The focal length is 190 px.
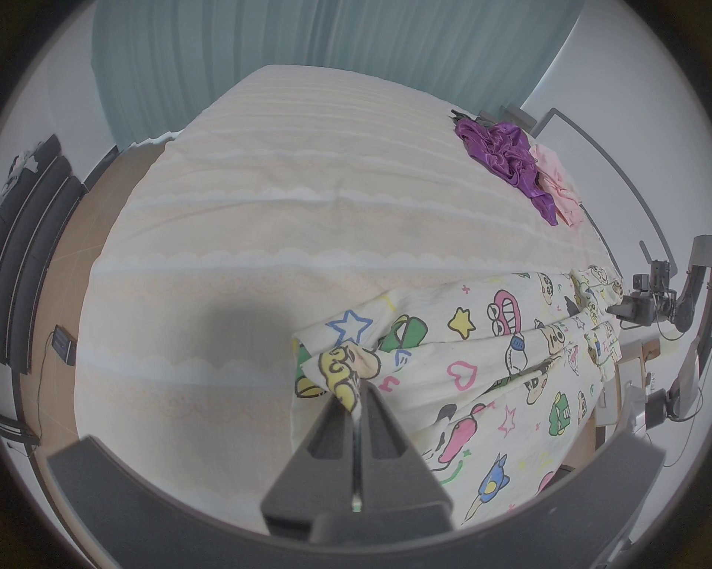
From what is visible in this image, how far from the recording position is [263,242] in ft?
0.44

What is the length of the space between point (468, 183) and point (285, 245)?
301mm

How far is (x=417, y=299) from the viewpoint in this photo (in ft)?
0.42

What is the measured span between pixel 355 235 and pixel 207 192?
0.15 m

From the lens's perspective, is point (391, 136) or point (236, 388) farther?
point (391, 136)

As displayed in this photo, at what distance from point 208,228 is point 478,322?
224mm

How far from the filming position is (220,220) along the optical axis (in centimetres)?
13.7

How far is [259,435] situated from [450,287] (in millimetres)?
159

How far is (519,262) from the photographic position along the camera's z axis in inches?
7.69

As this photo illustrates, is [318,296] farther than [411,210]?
No

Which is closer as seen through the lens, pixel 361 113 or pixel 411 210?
pixel 411 210

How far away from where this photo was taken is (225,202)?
0.480 ft

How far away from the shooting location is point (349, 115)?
29.1 cm

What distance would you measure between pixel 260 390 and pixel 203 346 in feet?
0.15

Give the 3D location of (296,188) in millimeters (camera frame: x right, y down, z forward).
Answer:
(-56, -91, 168)

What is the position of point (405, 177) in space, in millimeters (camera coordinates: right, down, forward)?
(63, -134, 217)

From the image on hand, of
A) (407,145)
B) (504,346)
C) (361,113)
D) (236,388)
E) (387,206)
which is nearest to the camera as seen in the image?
(236,388)

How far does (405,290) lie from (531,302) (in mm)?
140

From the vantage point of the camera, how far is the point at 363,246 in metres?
0.15

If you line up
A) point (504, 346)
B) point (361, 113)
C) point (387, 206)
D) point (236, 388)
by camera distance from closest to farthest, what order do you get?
point (236, 388), point (504, 346), point (387, 206), point (361, 113)

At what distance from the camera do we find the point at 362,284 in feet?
0.44

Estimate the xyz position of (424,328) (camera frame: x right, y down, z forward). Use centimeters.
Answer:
(4.4, 2.8, 11.6)

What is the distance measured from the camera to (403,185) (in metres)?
0.21
